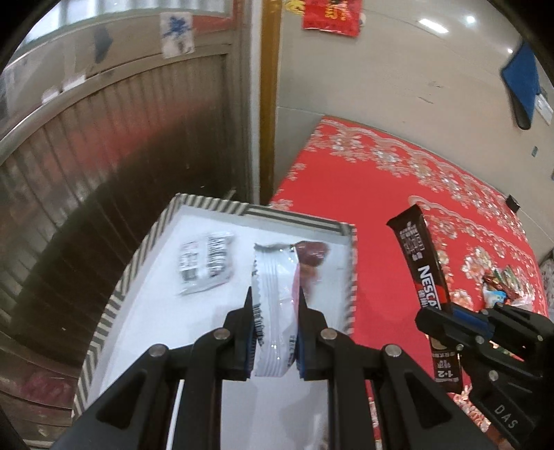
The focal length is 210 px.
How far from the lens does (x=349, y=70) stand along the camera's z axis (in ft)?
1.457

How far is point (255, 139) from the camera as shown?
24.15 inches

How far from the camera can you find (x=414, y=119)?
0.472 metres

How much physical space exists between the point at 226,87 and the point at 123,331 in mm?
507

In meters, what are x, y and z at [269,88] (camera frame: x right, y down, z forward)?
(-0.012, -0.442, 0.514)

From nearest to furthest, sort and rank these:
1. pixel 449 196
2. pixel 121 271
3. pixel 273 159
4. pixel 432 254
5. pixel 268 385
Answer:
pixel 432 254 → pixel 268 385 → pixel 121 271 → pixel 449 196 → pixel 273 159

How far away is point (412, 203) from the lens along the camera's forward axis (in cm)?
32.3

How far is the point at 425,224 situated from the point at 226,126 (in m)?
0.500

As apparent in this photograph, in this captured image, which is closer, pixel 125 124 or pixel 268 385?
pixel 268 385

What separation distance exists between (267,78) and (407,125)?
0.447 metres

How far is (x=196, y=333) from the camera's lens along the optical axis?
0.592 ft

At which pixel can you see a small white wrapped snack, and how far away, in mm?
[206,263], 203 mm

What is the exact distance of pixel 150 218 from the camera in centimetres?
32.3

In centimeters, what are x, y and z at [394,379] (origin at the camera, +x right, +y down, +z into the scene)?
(4.0, 4.7, 5.0)

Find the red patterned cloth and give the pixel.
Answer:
(381,208)

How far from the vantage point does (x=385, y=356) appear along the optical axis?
0.204 feet

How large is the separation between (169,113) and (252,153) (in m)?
0.397

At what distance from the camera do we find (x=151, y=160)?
0.930 feet

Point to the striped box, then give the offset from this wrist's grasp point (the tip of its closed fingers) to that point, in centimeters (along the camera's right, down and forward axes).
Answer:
[135, 267], offset (-14.8, -0.4, 6.1)

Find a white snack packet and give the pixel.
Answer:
[275,312]

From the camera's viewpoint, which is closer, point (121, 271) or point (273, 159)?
point (121, 271)
